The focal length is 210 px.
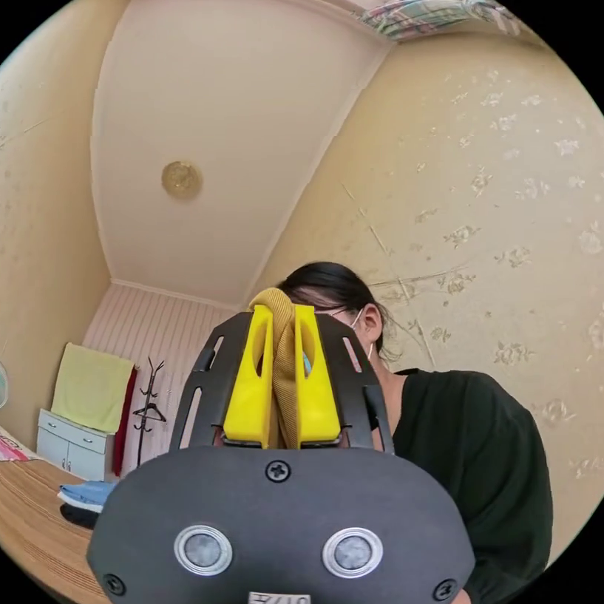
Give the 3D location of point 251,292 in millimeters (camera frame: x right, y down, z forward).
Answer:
(-733, -143, 2996)

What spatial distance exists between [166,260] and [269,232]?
4.756 feet

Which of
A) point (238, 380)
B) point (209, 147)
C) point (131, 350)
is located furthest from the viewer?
point (131, 350)

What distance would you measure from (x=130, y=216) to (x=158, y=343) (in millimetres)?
1673

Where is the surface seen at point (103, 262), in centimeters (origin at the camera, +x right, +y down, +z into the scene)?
(-282.0, -59.4, 212.6)

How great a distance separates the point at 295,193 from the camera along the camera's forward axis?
1.911m

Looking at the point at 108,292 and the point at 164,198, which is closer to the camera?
the point at 164,198

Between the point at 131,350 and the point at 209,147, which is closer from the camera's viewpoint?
the point at 209,147

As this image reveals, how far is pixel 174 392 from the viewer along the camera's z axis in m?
2.152

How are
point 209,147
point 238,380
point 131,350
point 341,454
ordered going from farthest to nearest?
point 131,350 → point 209,147 → point 238,380 → point 341,454

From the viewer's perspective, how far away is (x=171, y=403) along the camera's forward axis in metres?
2.049

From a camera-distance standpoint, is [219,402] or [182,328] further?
[182,328]

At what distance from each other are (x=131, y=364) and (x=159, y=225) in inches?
64.41

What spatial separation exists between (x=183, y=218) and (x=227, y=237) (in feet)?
1.799

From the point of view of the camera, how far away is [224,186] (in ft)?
5.774

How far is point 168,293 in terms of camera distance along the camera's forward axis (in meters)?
2.919

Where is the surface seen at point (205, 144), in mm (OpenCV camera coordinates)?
(-807, -1385, 1402)

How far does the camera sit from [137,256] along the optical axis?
2.240 m

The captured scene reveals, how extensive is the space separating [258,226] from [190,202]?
2.553 feet

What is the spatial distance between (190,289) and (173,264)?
0.558m

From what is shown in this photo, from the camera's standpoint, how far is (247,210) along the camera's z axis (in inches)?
79.09

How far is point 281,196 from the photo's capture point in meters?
1.927

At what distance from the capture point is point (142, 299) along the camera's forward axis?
103.33 inches
